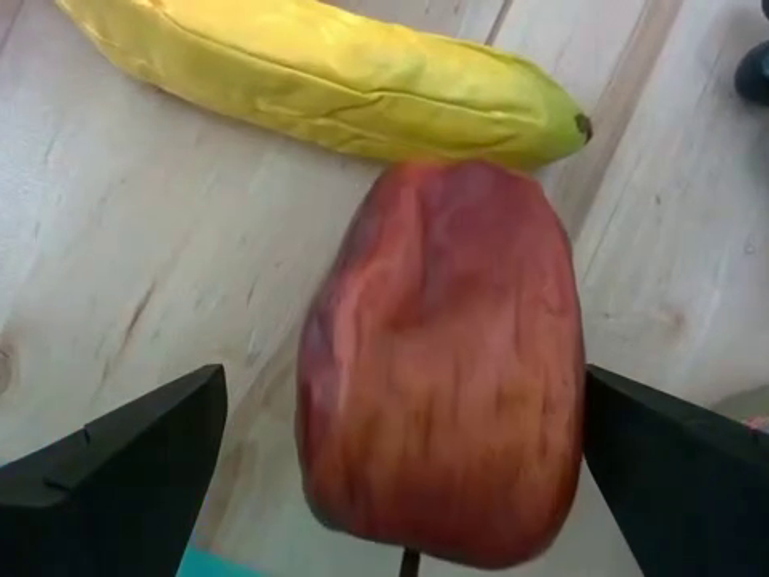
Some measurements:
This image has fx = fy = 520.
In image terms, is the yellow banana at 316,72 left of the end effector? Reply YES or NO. YES
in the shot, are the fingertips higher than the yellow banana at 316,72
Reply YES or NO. NO
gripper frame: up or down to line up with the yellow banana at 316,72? Up
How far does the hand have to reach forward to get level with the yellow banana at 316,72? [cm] About 2.3 cm
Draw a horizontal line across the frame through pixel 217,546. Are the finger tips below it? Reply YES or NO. NO
